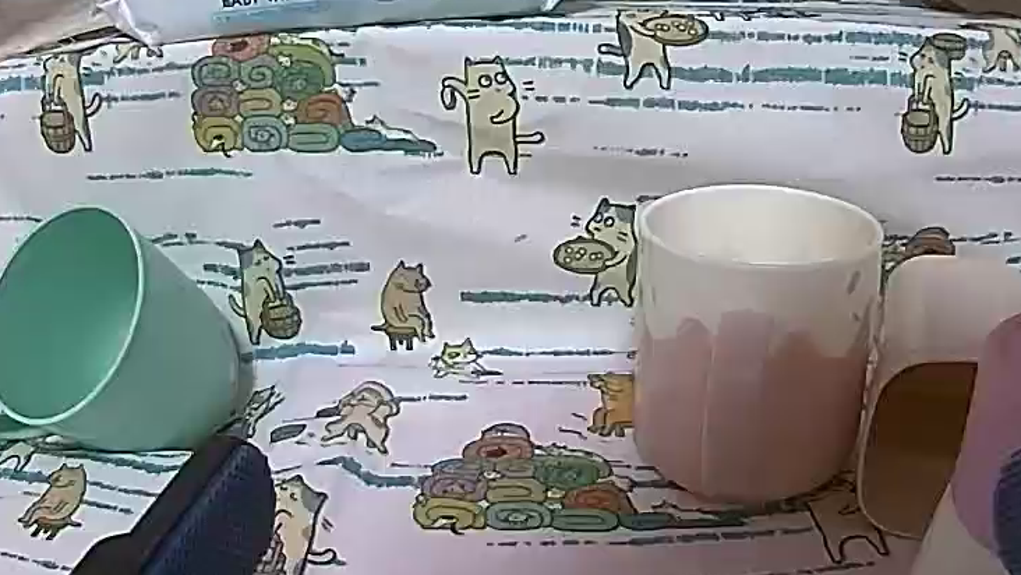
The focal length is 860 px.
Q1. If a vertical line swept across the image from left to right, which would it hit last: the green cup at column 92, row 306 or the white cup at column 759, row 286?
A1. The white cup

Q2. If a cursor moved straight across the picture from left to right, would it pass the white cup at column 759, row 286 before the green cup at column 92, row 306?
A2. No

